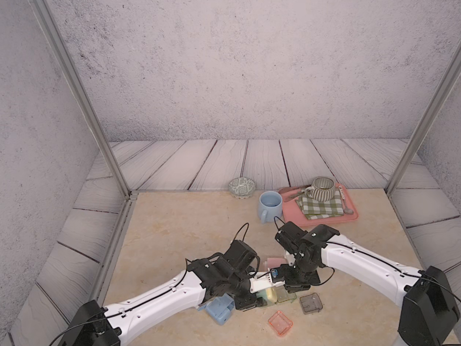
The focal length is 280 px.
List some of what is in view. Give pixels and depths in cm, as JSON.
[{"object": "green checkered cloth", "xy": [312, 209], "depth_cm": 114.7}, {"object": "metal spoon", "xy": [348, 212], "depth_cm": 114.4}, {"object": "red transparent tray", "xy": [278, 321], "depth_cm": 87.0}]
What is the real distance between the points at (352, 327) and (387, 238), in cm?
40.0
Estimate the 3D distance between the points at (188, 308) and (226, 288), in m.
0.10
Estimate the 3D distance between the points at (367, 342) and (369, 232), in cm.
42.8
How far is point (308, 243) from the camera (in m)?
0.60
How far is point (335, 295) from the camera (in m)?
0.92
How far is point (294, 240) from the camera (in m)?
0.68
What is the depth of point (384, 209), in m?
1.18
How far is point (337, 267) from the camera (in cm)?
57.7
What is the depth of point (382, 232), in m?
1.10
